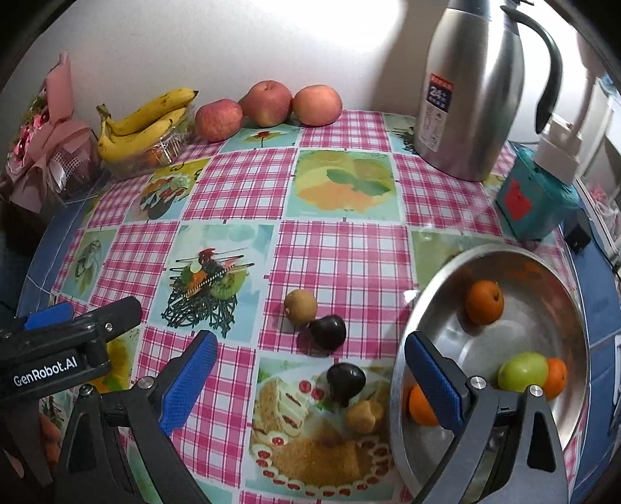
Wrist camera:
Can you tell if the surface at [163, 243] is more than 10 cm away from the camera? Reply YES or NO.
YES
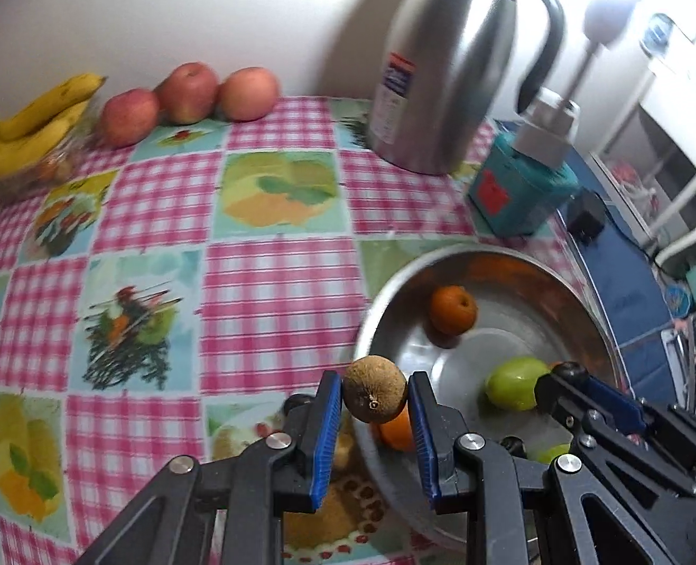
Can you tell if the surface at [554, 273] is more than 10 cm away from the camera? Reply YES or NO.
YES
